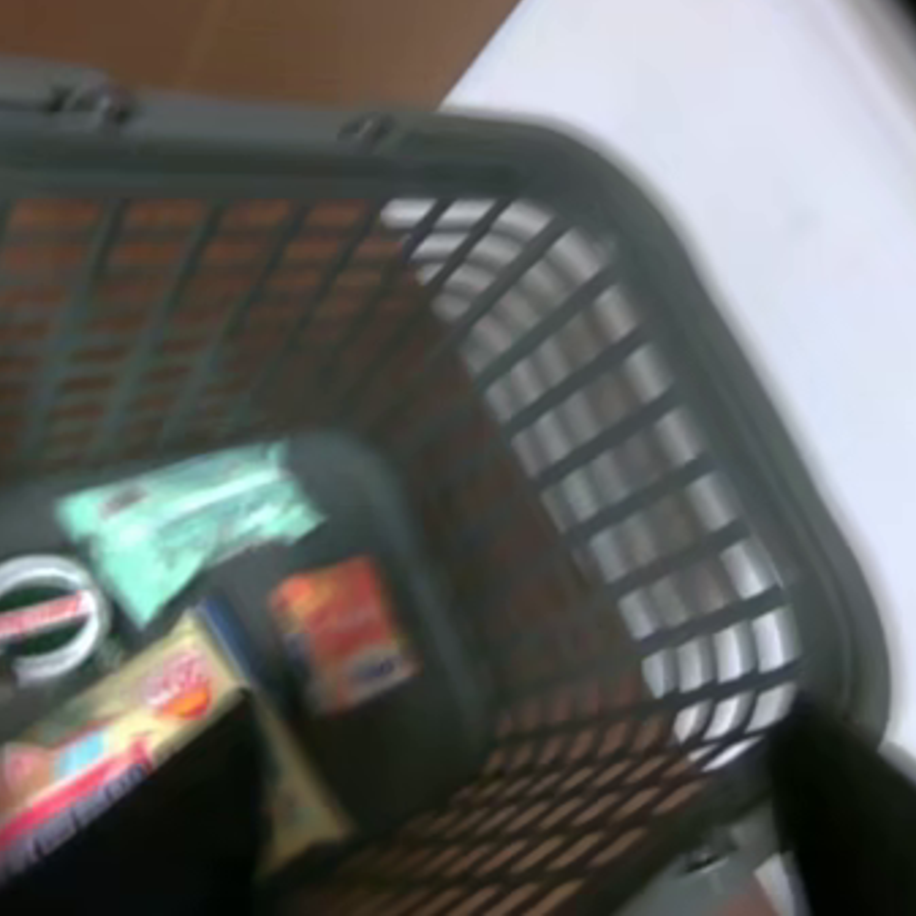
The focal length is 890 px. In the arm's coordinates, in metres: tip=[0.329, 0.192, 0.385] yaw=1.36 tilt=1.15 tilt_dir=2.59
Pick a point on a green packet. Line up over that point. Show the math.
Green packet: pixel (164, 523)
Going straight down, the gripper lands: left of the picture
Gap right in the picture ≈ 0.037 m
Gap up in the picture ≈ 0.181 m
Picture right, in the arm's axes = (cos(yaw), sin(yaw)) = (cos(1.36), sin(1.36)) = (0.209, 0.978)
Picture up, in the arm's axes = (-sin(yaw), cos(yaw)) = (-0.978, 0.209)
Move = gap right * picture right + gap up * picture up = 0.037 * (0.209, 0.978) + 0.181 * (-0.978, 0.209) = (-0.169, 0.074) m
Target = tip + move = (0.329, 0.192) + (-0.169, 0.074) = (0.160, 0.266) m
Distance to move = sqrt((-0.169)^2 + 0.074^2) = 0.184 m
Already lined up (within 0.02 m)? 0.184 >= 0.02, so no
